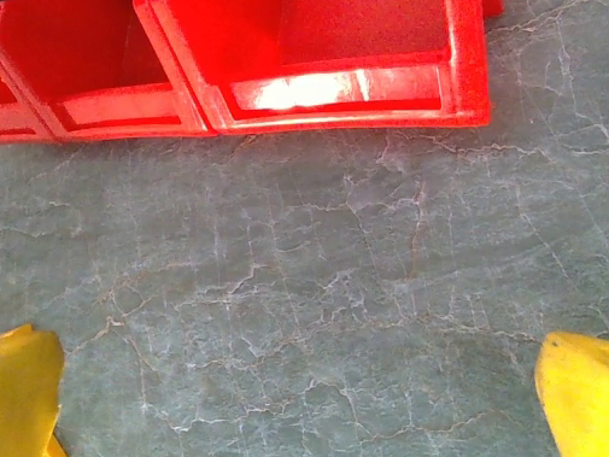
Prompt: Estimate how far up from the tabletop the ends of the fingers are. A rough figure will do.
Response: 11 cm

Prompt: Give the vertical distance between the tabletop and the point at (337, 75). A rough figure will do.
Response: 5 cm

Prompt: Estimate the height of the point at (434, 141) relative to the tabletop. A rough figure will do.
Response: 0 cm

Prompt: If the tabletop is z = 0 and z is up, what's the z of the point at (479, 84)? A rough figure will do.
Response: 4 cm

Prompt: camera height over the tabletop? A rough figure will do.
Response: 19 cm

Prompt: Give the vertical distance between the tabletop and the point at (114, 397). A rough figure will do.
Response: 0 cm

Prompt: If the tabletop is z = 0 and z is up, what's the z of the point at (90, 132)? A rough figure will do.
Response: 3 cm

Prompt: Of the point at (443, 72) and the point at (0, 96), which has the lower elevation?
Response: the point at (0, 96)

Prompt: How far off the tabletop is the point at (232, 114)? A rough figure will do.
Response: 4 cm

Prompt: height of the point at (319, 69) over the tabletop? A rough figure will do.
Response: 5 cm

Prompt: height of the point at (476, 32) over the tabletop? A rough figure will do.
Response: 5 cm

